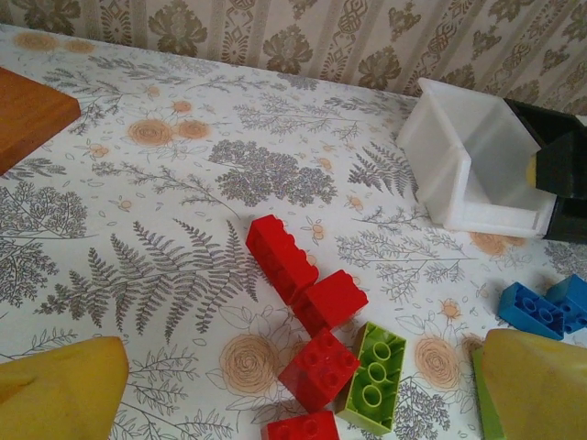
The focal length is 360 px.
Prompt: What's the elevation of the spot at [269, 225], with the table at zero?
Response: It's 0.031 m up.

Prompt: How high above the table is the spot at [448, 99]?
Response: Its height is 0.071 m.

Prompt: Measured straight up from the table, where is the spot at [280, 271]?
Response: Its height is 0.024 m.

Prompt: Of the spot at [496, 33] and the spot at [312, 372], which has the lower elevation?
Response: It's the spot at [312, 372].

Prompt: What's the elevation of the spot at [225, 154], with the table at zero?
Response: It's 0.000 m up.

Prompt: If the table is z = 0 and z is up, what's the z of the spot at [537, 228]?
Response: It's 0.034 m up.

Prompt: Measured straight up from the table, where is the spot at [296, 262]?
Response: Its height is 0.031 m.

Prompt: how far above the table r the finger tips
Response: I'd estimate 0.154 m.

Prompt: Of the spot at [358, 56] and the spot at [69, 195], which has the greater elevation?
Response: It's the spot at [358, 56].

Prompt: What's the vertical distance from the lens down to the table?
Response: The camera is at 0.244 m.

